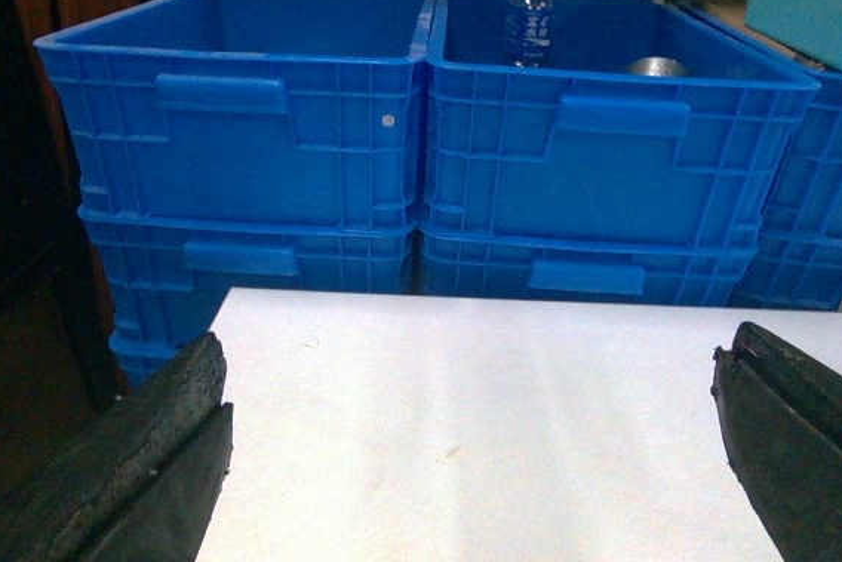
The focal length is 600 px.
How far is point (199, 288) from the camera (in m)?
0.577
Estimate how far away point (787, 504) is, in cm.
8.4
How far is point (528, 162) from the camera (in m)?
0.511
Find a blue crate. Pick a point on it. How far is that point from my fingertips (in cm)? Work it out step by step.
Where the fingertips would meet: at (477, 356), depth ≈ 10.0 cm
Blue crate: at (261, 103), depth ≈ 47.0 cm
Forward = object depth − fingertip depth = 47.0 − 10.0 = 37.0 cm
Right of the fingertips ≈ -13.7 cm
Down from the fingertips ≈ -11.5 cm
Total distance = √(forward² + right² + down²) = √(37.0² + (-13.7)² + (-11.5)²) = 41.1 cm
